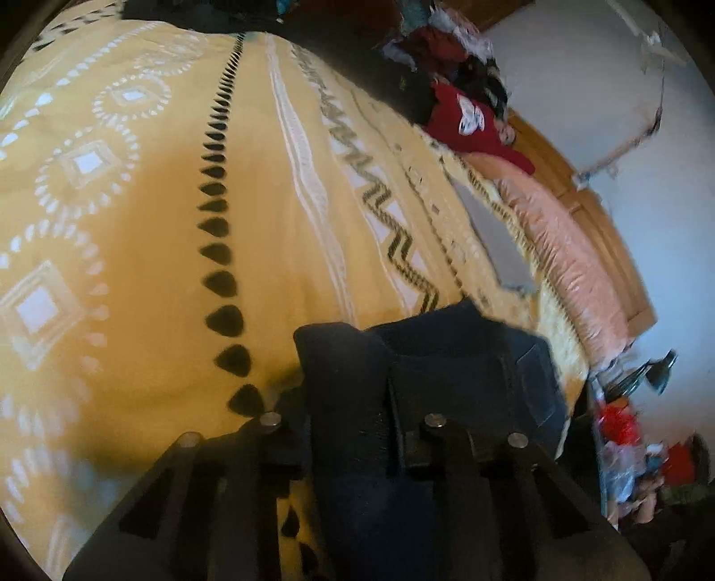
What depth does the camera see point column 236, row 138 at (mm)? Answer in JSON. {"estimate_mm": 201}
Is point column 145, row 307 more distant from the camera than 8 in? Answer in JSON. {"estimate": false}
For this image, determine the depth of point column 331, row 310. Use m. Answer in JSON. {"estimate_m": 0.180}
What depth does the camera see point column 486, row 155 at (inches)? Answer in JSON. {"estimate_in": 38.8}
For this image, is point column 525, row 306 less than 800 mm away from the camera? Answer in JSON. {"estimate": true}
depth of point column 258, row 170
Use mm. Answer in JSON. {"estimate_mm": 200}
